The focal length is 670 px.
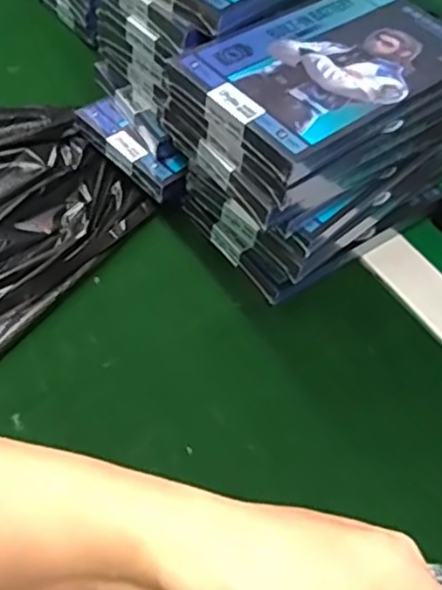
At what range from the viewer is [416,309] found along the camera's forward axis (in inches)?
17.24

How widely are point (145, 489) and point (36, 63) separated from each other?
1.387 ft

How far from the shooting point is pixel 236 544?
0.231 m

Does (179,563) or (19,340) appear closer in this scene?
(179,563)

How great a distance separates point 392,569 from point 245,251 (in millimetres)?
235

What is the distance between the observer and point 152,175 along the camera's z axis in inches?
17.57

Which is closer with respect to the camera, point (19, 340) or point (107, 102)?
point (19, 340)

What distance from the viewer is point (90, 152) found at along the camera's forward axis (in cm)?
46.8

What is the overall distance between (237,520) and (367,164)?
210 millimetres

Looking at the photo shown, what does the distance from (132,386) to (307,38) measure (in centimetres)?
21.9

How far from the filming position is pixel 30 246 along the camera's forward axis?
0.419 m

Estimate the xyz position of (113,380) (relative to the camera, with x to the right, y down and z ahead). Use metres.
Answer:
(-0.060, 0.047, 0.374)

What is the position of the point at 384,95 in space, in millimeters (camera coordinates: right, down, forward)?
(86, -104, 347)

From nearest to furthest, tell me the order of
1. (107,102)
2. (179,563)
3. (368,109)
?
1. (179,563)
2. (368,109)
3. (107,102)

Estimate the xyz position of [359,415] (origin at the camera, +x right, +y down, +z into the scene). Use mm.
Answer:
(77, 67, 387)

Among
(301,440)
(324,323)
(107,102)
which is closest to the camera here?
(301,440)

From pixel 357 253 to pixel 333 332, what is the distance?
0.219 ft

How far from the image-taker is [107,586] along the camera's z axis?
24.9 cm

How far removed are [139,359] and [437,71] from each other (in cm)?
23.2

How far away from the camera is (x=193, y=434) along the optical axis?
0.365 meters

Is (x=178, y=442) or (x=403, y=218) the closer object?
(x=178, y=442)

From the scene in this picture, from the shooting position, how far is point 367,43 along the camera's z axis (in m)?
0.373

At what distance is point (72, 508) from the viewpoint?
0.249m
